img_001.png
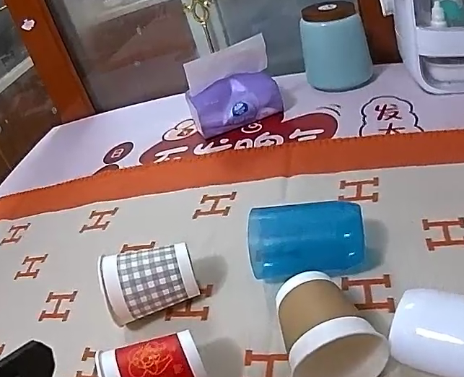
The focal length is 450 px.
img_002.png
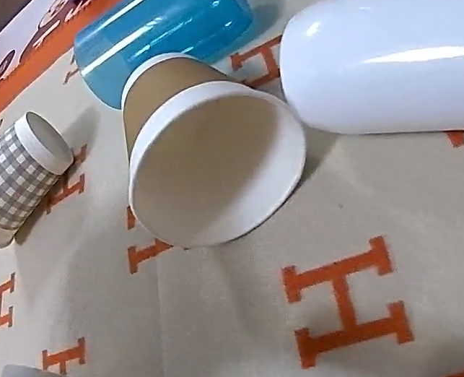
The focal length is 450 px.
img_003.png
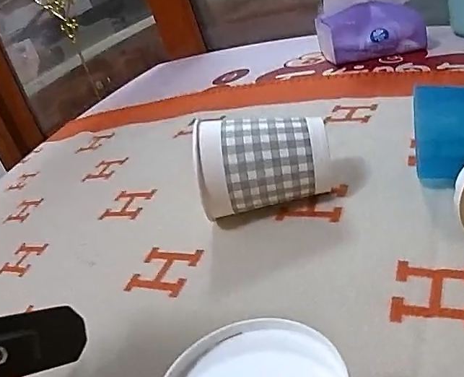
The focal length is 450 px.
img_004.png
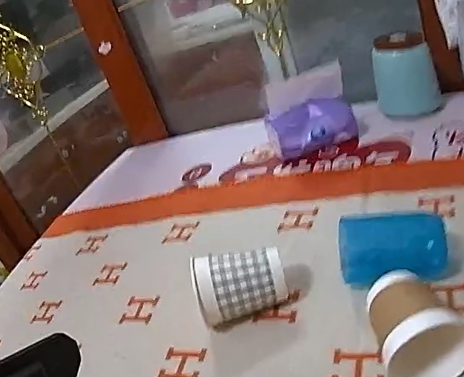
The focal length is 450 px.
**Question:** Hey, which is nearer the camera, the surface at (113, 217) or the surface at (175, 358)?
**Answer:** That's the surface at (175, 358).

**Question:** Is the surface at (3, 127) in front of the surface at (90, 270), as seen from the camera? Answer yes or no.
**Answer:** no

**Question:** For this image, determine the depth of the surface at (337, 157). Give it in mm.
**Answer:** Around 668 mm.

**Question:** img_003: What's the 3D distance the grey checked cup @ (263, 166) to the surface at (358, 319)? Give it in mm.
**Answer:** Just about 116 mm.

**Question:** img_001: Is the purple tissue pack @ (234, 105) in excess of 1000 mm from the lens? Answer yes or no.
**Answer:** no

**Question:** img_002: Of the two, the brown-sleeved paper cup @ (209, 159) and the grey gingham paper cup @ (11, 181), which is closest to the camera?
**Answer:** Looks like the brown-sleeved paper cup.

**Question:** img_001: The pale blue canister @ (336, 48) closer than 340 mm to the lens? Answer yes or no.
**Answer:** no

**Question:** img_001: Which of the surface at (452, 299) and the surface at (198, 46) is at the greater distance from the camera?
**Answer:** The surface at (198, 46) is deeper.

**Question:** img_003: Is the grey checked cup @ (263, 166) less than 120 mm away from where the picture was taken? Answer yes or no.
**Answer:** no

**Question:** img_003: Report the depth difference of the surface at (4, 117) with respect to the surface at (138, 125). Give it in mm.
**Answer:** About 713 mm further away.

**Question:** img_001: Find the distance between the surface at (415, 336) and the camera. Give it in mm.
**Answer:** Around 275 mm.

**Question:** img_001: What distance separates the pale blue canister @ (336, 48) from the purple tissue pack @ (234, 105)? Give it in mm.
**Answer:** It's about 184 mm.

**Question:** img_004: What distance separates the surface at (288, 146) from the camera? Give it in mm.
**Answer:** About 692 mm from the camera.

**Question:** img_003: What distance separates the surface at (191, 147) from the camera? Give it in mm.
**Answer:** 455 mm.

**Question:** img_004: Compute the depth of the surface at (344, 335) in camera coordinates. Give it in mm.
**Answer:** Its depth is about 369 mm.

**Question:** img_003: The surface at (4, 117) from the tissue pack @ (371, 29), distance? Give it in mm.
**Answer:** 1187 mm or so.

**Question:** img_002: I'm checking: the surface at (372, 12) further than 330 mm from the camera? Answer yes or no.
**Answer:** no

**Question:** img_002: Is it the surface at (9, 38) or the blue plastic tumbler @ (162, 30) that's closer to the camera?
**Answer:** The blue plastic tumbler @ (162, 30) is closest.

